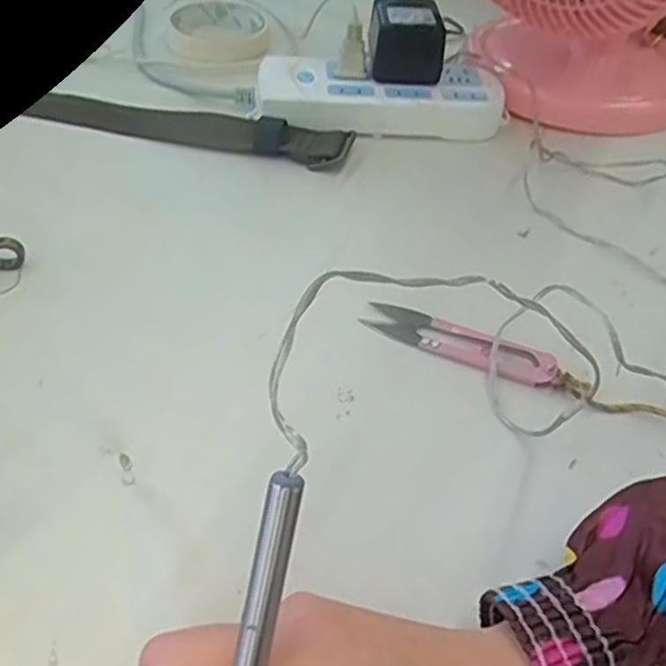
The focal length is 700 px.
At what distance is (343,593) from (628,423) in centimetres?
16.1

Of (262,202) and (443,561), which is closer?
(443,561)

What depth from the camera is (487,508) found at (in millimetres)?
305

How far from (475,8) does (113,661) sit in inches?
27.58

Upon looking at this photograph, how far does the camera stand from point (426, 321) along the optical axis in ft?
1.248

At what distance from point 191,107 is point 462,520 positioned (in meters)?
0.393

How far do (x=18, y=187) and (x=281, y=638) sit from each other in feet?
1.219

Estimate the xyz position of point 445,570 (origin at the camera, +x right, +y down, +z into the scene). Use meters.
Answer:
(0.045, 0.096, 0.284)

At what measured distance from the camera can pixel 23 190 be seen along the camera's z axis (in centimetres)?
45.3

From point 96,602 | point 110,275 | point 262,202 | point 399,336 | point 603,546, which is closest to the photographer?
point 603,546

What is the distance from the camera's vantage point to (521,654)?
8.27 inches

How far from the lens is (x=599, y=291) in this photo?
1.380 feet

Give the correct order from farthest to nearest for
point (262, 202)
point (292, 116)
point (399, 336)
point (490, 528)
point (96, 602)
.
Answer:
point (292, 116) > point (262, 202) > point (399, 336) > point (490, 528) > point (96, 602)

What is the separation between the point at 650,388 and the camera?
1.162ft

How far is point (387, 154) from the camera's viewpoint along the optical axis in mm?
514

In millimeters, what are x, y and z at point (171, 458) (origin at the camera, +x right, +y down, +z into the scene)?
(-71, 55, 311)

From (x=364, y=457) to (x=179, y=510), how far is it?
0.278ft

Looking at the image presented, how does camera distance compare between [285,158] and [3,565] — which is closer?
[3,565]

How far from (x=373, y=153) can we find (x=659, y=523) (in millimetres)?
352

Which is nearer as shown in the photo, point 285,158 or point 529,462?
point 529,462

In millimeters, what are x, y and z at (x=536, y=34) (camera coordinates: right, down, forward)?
(160, -234, 554)

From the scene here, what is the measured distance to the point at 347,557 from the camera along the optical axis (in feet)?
0.939

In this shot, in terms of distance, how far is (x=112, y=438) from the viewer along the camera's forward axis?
0.320 metres
